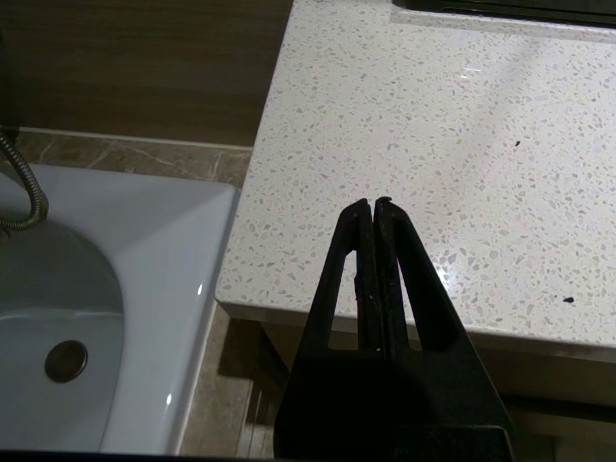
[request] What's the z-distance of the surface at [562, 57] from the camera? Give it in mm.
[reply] 346
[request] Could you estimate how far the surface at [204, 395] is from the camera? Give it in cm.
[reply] 50
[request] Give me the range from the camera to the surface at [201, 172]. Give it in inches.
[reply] 25
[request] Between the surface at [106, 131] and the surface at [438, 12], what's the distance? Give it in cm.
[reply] 49
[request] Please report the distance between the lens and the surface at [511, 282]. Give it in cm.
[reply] 26
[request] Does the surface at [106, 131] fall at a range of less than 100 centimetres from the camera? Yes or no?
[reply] yes
